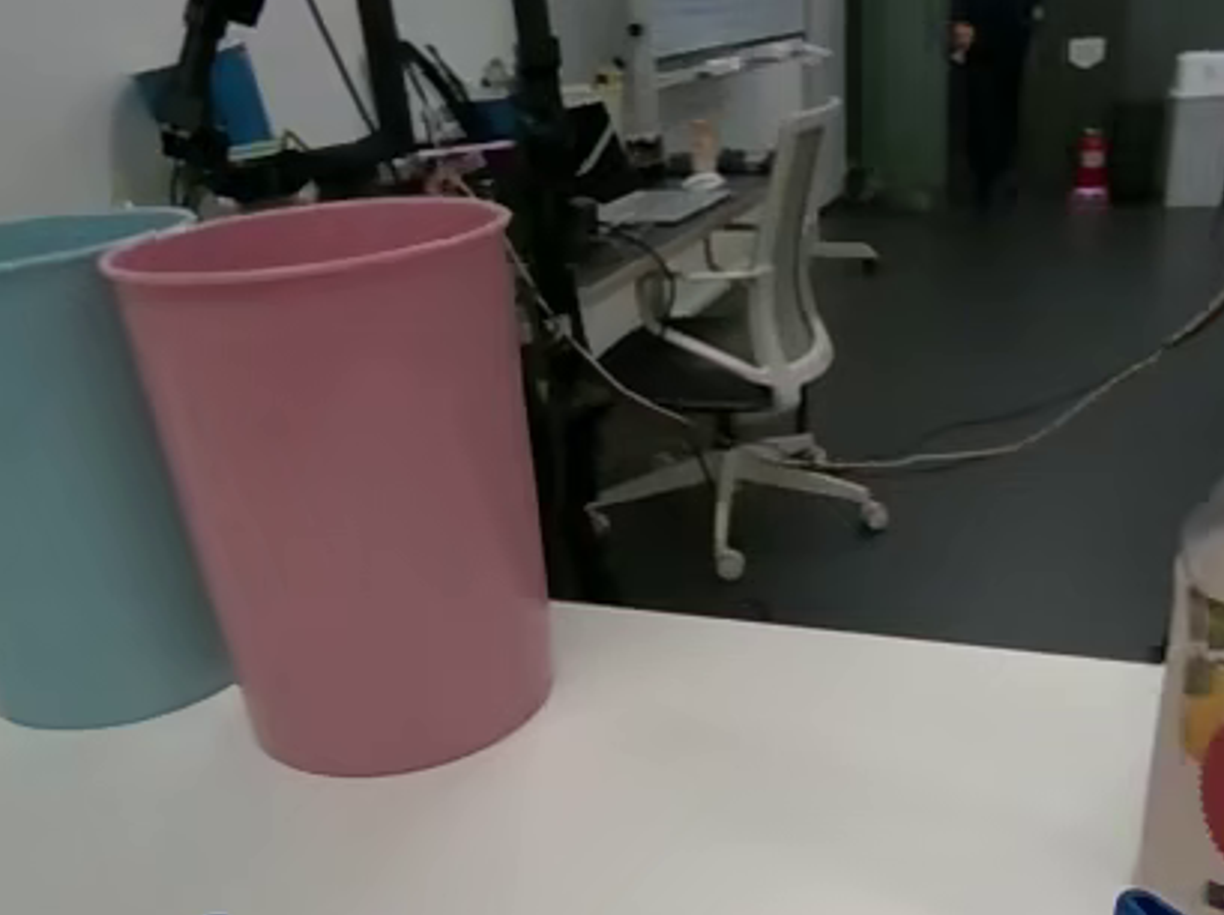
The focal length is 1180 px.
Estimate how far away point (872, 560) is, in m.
2.57
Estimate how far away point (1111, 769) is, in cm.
48.2
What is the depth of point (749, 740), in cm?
52.0
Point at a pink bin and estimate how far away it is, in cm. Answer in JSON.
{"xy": [351, 461], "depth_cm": 44.8}
